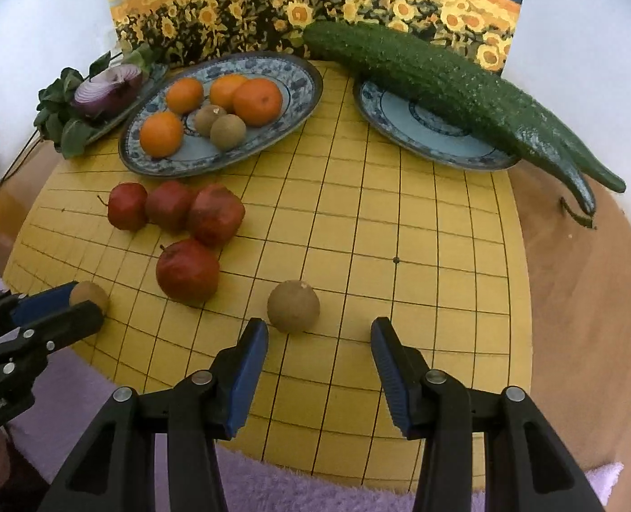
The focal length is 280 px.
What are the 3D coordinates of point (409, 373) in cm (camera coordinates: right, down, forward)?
(2.9, 3.6, 7.6)

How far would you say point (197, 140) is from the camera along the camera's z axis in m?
0.18

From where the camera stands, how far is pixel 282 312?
11.6 centimetres

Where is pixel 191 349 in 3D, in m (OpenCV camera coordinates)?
(-0.063, 0.048, 0.126)

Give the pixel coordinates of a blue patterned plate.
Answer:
(302,82)

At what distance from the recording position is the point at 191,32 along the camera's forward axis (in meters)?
0.23

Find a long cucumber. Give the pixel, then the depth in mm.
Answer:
[446, 86], 146 mm

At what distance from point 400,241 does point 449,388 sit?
0.307 ft

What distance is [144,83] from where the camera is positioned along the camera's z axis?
23.9 cm

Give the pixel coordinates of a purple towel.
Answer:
[320, 505]

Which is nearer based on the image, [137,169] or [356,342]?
[356,342]

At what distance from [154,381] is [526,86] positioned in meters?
0.42

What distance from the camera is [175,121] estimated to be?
0.536 ft

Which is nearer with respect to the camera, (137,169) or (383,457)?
(383,457)

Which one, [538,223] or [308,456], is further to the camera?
[538,223]

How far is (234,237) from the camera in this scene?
152 mm

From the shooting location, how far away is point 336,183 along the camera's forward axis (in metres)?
0.17

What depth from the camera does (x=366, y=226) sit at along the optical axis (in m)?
0.15

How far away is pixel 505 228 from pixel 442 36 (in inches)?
7.97

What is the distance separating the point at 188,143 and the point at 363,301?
0.17m
